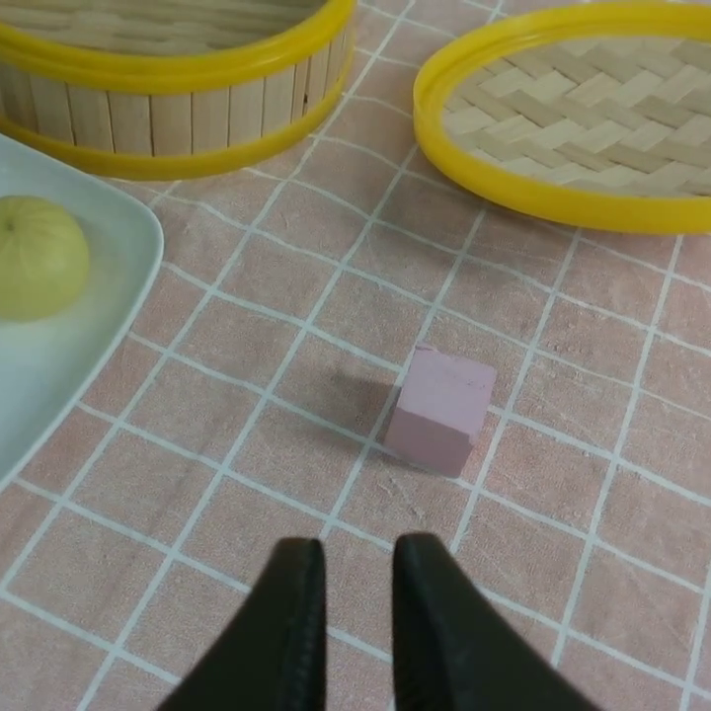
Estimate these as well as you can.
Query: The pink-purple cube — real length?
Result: 1.9 inches
